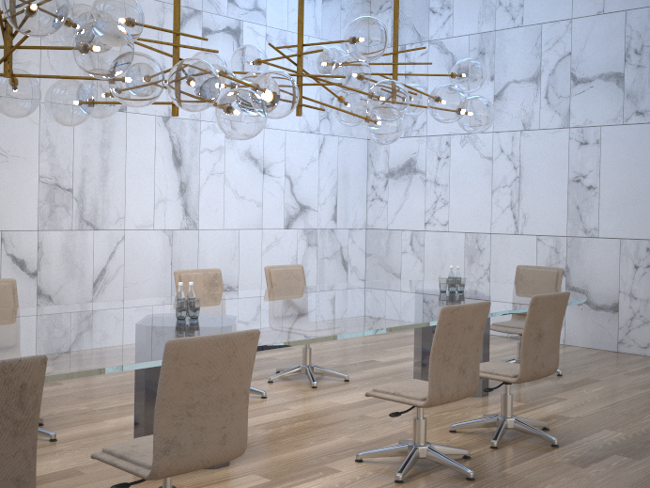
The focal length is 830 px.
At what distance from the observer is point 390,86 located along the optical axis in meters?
5.47

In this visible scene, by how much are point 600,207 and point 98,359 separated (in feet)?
23.4

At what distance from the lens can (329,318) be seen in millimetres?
5187

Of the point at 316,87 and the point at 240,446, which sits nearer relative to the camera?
the point at 240,446

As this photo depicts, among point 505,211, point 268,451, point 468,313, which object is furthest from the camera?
point 505,211

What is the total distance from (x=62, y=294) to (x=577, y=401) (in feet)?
16.2

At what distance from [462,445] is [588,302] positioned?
4.63 metres

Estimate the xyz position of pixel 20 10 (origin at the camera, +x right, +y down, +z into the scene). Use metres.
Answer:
(-1.29, -0.99, 3.46)

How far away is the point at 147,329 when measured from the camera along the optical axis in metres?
4.53

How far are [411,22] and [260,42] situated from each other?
2262mm

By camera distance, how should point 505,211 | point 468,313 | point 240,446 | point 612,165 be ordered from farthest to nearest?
point 505,211 > point 612,165 > point 468,313 > point 240,446

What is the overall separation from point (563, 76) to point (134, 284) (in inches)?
213

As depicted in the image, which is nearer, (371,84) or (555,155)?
(555,155)

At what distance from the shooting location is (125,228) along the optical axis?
28.8 feet

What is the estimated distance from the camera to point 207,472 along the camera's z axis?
476cm

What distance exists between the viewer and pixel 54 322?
470 cm

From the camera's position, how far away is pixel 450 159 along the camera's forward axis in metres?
10.8

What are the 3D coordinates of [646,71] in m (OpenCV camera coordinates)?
(3.46, -1.85, 9.04)

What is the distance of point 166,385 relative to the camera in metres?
3.27

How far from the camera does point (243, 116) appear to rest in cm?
435

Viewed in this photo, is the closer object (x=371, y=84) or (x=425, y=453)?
(x=425, y=453)

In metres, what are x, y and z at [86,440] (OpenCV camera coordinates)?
(-1.53, 1.26, 5.33)

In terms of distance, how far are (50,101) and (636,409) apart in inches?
193
